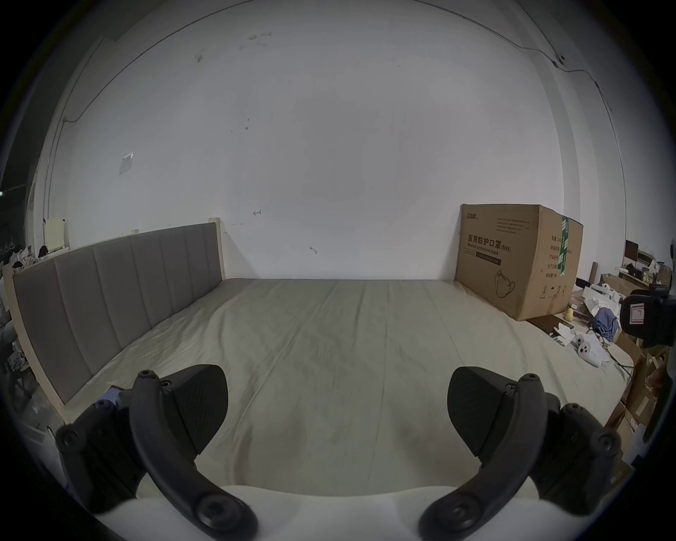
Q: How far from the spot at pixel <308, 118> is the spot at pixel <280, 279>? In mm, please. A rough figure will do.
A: 971 mm
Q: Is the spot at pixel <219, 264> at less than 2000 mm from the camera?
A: yes
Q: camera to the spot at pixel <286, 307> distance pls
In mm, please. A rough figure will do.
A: 784 mm
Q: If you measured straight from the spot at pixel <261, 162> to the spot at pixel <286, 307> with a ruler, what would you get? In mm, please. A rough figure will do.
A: 840 mm
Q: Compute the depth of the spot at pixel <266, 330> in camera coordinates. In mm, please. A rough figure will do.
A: 607 mm
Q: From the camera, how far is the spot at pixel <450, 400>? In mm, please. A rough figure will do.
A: 76 mm
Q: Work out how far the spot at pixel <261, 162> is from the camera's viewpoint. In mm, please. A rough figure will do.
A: 1000 mm
